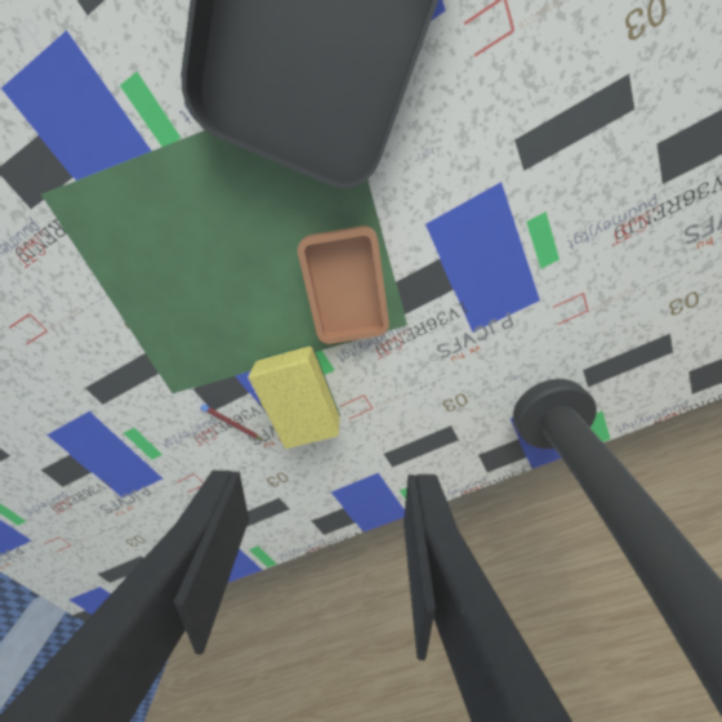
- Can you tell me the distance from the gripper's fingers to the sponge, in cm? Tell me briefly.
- Estimated at 28.7 centimeters.
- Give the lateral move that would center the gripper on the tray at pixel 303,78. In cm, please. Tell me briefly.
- It comes to 4.1 centimeters left.
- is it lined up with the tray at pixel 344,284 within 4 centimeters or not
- Yes
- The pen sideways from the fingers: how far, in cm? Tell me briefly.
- Roughly 15.1 centimeters left for the pen.
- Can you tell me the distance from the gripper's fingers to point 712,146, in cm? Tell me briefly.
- The gap is 43.8 centimeters.
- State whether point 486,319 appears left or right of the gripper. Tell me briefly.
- Right, I think.
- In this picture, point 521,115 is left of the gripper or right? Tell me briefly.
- I'm going with right.
